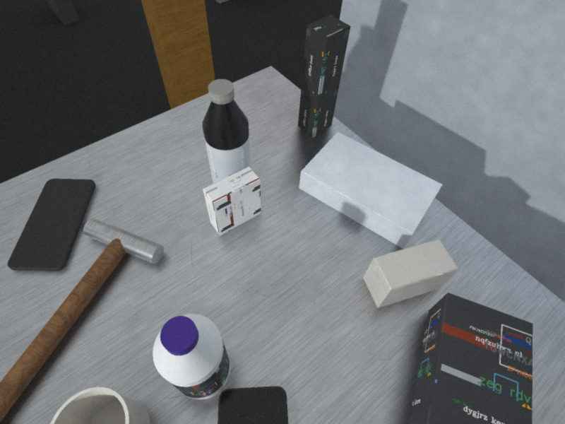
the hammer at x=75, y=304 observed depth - 43.9 cm
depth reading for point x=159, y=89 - 216.3 cm
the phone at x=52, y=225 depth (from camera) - 51.7 cm
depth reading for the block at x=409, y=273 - 43.6 cm
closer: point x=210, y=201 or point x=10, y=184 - point x=210, y=201
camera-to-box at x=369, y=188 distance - 53.2 cm
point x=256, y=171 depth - 59.9 cm
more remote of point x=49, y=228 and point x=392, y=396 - point x=49, y=228
